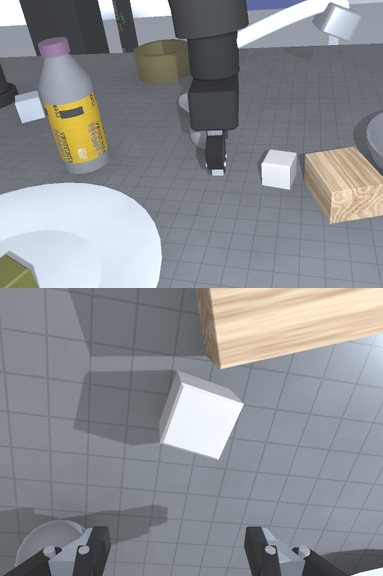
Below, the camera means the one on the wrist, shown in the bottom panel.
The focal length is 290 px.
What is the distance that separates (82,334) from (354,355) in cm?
13.1

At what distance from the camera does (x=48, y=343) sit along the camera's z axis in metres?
0.129

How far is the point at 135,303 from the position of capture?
12.8 cm

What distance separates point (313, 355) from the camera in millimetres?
146

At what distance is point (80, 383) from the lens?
5.42 inches

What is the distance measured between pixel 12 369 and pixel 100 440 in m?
0.051

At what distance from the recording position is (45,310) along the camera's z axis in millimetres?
124

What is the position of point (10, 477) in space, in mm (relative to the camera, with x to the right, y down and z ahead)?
(-98, 25, 152)

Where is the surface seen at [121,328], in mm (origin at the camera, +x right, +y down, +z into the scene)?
(-32, -46, 131)

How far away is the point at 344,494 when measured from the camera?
0.182 metres

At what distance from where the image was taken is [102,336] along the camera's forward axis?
0.430 ft

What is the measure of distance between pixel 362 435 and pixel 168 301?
0.128 meters

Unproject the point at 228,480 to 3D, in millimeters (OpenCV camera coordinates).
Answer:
(21, 28, 168)

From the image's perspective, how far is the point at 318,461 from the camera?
17.0cm

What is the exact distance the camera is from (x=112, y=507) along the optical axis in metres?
0.166
